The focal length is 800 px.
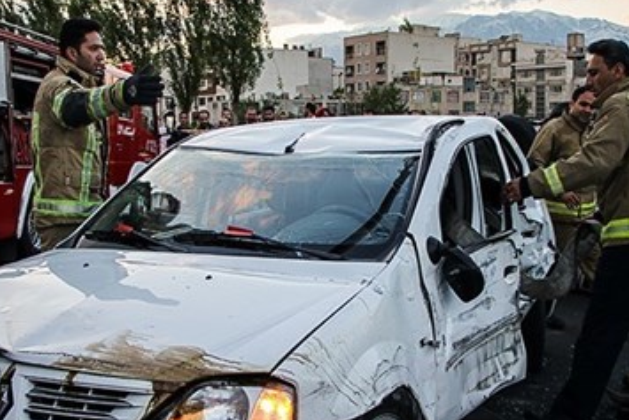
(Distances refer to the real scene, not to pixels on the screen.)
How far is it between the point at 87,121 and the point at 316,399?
2611mm

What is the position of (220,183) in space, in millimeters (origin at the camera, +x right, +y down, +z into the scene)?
(-420, -118, 3565)

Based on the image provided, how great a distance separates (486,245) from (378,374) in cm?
134

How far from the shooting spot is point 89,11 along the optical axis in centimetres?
3472

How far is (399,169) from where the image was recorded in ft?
11.4

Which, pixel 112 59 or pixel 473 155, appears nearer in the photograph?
pixel 473 155

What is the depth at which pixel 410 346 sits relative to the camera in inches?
109

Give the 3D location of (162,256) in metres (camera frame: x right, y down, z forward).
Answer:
(-0.60, 0.18, 3.14)

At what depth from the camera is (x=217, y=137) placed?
13.3 feet

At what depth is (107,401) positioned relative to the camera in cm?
220

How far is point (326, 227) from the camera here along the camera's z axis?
10.5 feet

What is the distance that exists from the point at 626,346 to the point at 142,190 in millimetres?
3871

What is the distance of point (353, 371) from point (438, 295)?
77 centimetres

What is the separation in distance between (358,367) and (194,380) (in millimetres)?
534

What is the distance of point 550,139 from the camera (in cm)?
640

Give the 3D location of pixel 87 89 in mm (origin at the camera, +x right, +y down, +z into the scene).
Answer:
(-1249, -662, 4416)

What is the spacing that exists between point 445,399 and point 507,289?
3.09 ft

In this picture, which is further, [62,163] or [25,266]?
[62,163]

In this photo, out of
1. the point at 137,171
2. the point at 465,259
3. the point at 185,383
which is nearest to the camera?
the point at 185,383

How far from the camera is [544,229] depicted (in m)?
4.67

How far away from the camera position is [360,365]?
8.05ft

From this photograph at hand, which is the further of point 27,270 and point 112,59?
point 112,59

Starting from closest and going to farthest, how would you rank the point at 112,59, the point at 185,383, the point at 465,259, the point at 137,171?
the point at 185,383 < the point at 465,259 < the point at 137,171 < the point at 112,59
